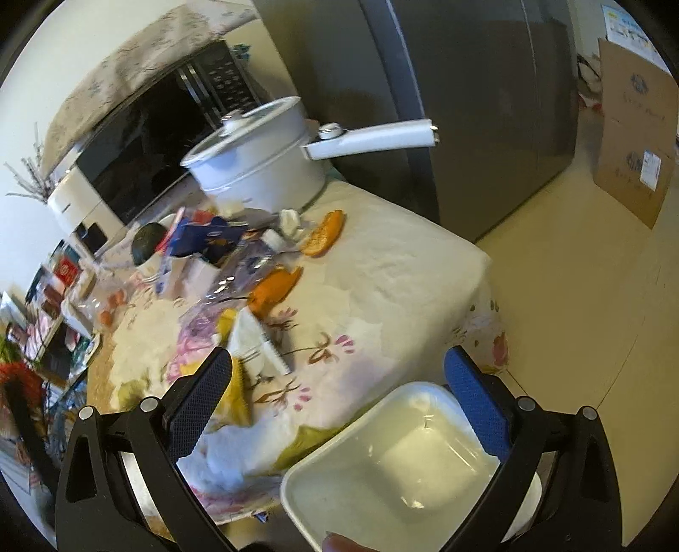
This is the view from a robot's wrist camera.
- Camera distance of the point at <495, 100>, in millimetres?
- About 353 millimetres from the camera.
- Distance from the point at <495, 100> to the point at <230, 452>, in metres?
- About 0.691 metres.
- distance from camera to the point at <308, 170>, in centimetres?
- Close to 40.8 centimetres.
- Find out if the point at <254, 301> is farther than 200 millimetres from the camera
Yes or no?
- Yes.
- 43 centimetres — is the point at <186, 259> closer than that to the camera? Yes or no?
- Yes.
